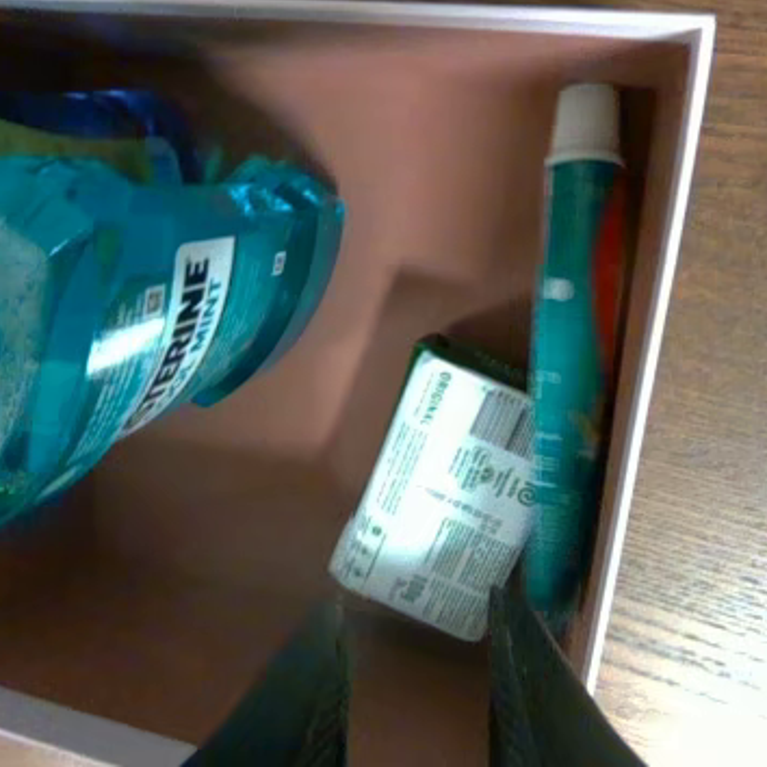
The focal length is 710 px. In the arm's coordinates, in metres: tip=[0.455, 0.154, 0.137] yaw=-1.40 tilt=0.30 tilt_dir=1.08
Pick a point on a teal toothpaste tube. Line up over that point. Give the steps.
Teal toothpaste tube: at (573, 358)
Where the gripper would land: (494, 400)
Offset right in the picture ~ 0.021 m
Offset up in the picture ~ 0.017 m
Picture right, in the arm's axes = (cos(yaw), sin(yaw)) = (cos(-1.40), sin(-1.40)) = (0.170, -0.985)
Picture up, in the arm's axes = (-sin(yaw), cos(yaw)) = (0.985, 0.170)
Move = offset right * picture right + offset up * picture up = 0.021 * (0.170, -0.985) + 0.017 * (0.985, 0.170) = (0.020, -0.018) m
Goal = tip + move = (0.455, 0.154) + (0.020, -0.018) = (0.475, 0.136) m
Length of the move = sqrt(0.020**2 + (-0.018)**2) = 0.027 m
Lined up already (within 0.02 m)? 0.027 >= 0.02, so no
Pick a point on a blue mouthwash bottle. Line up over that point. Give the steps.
Blue mouthwash bottle: at (124, 332)
Where the gripper would land: (494, 400)
Offset right in the picture ~ -0.057 m
Offset up in the picture ~ 0.033 m
Picture right, in the arm's axes = (cos(yaw), sin(yaw)) = (cos(-1.40), sin(-1.40)) = (0.170, -0.985)
Picture up, in the arm's axes = (-sin(yaw), cos(yaw)) = (0.985, 0.170)
Move = offset right * picture right + offset up * picture up = -0.057 * (0.170, -0.985) + 0.033 * (0.985, 0.170) = (0.023, 0.062) m
Goal = tip + move = (0.455, 0.154) + (0.023, 0.062) = (0.478, 0.216) m
Length of the move = sqrt(0.023**2 + 0.062**2) = 0.066 m
Lined up already (within 0.02 m)? 0.066 >= 0.02, so no
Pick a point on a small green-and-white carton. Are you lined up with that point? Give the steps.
Small green-and-white carton: at (438, 497)
Where the gripper would land: (494, 400)
Offset right in the picture ~ -0.016 m
Offset up in the picture ~ -0.033 m
Picture right, in the arm's axes = (cos(yaw), sin(yaw)) = (cos(-1.40), sin(-1.40)) = (0.170, -0.985)
Picture up, in the arm's axes = (-sin(yaw), cos(yaw)) = (0.985, 0.170)
Move = offset right * picture right + offset up * picture up = -0.016 * (0.170, -0.985) + (-0.033) * (0.985, 0.170) = (-0.035, 0.010) m
Goal = tip + move = (0.455, 0.154) + (-0.035, 0.010) = (0.420, 0.164) m
Length of the move = sqrt((-0.035)**2 + 0.010**2) = 0.036 m
Lined up (within 0.02 m)? 0.036 >= 0.02, so no
